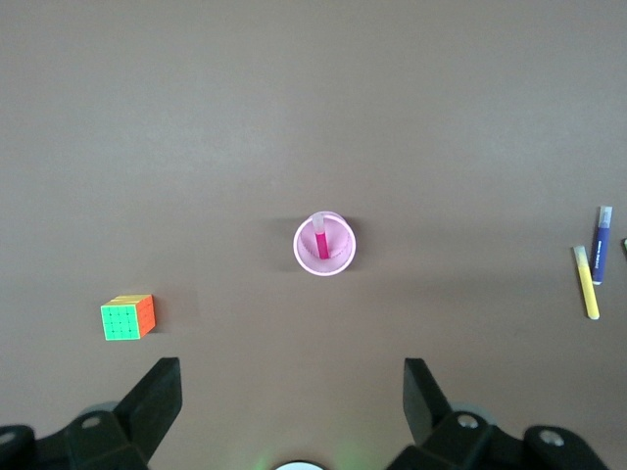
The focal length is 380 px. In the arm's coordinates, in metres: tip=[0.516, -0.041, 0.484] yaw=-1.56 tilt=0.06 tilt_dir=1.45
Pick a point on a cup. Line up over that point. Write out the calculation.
Cup: at (338, 263)
Going straight down, the gripper lands at: (326, 254)
Gap right in the image ≈ 0.020 m
Gap up in the image ≈ -0.009 m
Image right, in the arm's axes = (cos(yaw), sin(yaw)) = (cos(-1.56), sin(-1.56)) = (0.011, -1.000)
Image up, in the arm's axes = (-sin(yaw), cos(yaw)) = (1.000, 0.011)
Move = gap right × image right + gap up × image up = 0.020 × (0.011, -1.000) + (-0.009) × (1.000, 0.011) = (-0.009, -0.020) m
Goal = tip + move = (0.516, -0.041) + (-0.009, -0.020) = (0.507, -0.061) m
Length of the move = √((-0.009)² + (-0.020)²) = 0.022 m
Lined up already (within 0.02 m)? 0.022 ≥ 0.02, so no
